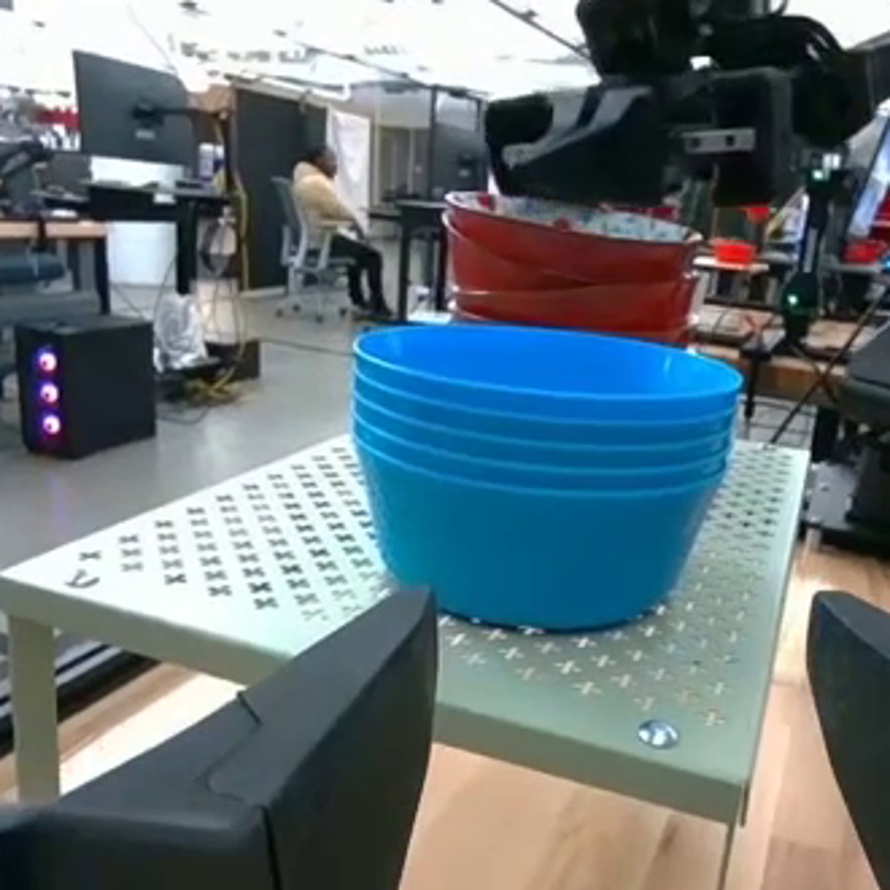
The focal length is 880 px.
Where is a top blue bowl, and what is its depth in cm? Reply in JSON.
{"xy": [597, 365], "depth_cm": 31.0}
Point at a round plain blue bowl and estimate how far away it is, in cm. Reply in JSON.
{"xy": [548, 559], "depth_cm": 24.1}
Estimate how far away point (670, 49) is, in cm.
44.3
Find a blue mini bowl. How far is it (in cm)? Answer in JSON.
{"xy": [440, 438], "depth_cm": 22.5}
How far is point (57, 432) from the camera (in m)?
3.437
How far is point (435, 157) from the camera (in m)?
5.108
